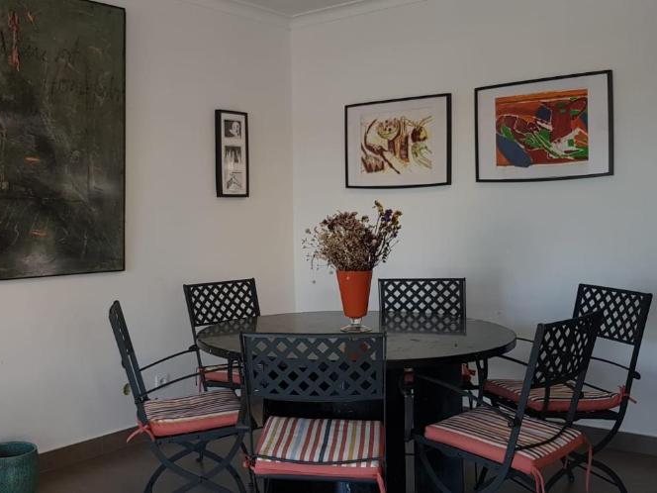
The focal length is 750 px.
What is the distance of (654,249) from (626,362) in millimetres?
649

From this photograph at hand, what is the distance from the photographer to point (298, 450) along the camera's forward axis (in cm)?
274

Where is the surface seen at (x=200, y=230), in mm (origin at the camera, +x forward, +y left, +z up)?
(4887, 843, 107)

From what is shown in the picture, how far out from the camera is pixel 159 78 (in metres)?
4.58

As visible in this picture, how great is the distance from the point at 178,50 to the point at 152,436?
2.55 m

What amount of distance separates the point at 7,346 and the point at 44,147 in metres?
1.07

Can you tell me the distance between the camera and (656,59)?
412cm

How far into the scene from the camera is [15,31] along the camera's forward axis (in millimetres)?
3783

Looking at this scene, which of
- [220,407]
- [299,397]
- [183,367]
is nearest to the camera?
[299,397]

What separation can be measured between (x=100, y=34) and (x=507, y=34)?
2.41 m

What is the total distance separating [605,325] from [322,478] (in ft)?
6.23

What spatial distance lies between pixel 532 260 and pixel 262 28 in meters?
2.47

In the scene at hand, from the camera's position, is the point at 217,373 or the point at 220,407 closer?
the point at 220,407

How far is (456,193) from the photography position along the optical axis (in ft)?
16.0

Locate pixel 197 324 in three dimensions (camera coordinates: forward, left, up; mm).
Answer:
(4363, 770, -456)

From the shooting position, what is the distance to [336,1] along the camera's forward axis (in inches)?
202

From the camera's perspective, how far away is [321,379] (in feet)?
9.00

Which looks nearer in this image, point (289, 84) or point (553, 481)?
point (553, 481)

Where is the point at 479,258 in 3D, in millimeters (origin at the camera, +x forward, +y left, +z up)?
(4785, -951, -78)

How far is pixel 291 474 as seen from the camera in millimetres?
2708

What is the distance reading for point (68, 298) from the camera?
4.10 meters

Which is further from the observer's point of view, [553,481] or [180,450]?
[180,450]

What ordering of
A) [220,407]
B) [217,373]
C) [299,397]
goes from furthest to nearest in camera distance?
[217,373] > [220,407] > [299,397]
